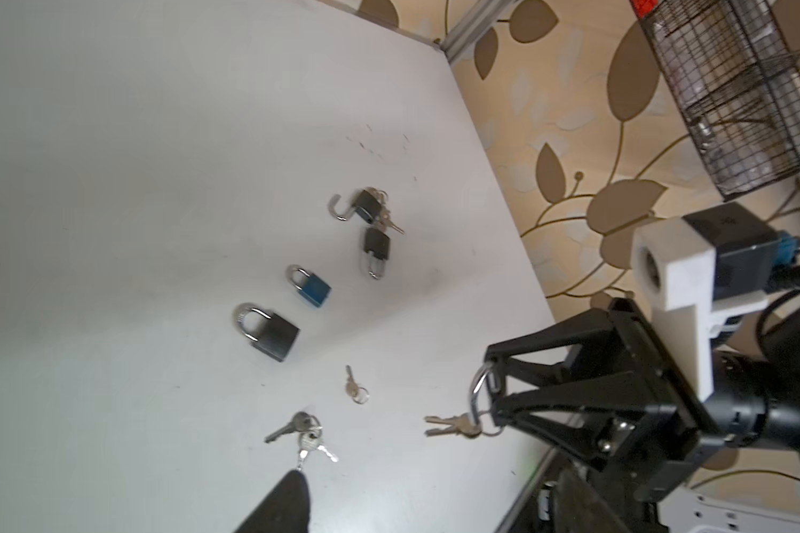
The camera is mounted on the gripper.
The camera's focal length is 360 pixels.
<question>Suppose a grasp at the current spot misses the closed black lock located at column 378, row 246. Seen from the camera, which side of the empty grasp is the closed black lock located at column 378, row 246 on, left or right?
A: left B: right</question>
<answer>A</answer>
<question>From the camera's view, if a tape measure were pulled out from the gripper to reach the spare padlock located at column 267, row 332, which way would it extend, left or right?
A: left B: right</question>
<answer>A</answer>
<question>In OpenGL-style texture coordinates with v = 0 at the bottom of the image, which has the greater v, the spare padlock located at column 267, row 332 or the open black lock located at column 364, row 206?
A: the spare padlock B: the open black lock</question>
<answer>B</answer>
